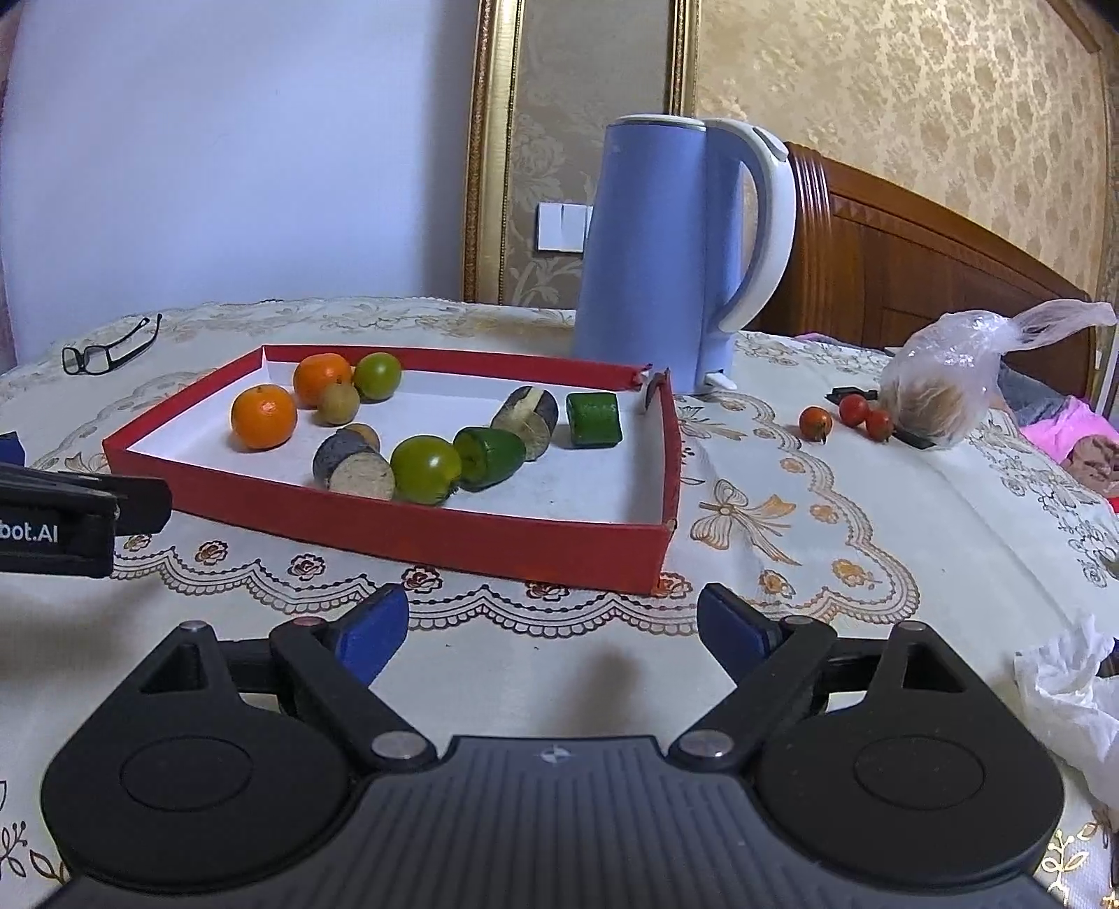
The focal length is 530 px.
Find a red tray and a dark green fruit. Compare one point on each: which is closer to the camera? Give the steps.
Red tray: at (530, 522), depth ≈ 19.6 cm
Dark green fruit: at (491, 452), depth ≈ 26.2 cm
Depths: 19.6 < 26.2
Closer to the camera: red tray
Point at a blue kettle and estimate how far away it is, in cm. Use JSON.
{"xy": [666, 298], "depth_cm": 38.9}
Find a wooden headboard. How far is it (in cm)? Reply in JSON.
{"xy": [883, 260], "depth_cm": 95.0}
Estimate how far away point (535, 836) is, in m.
0.042
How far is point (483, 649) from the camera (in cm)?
18.2
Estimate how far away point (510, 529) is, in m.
0.199
